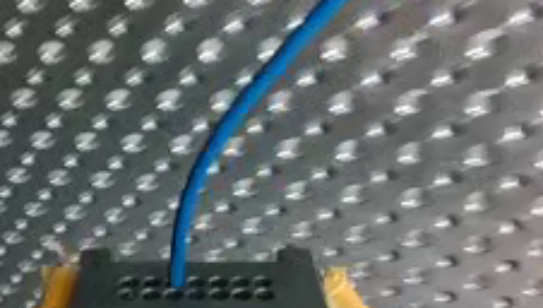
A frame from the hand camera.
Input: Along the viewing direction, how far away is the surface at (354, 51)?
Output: About 222 mm.
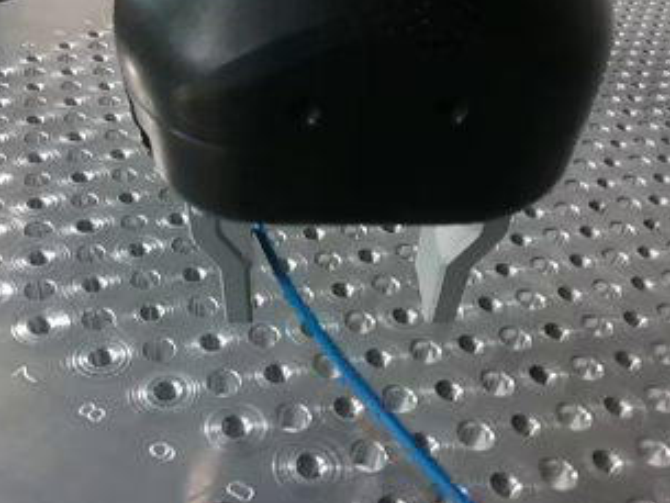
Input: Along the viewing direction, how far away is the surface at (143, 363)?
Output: About 165 mm.
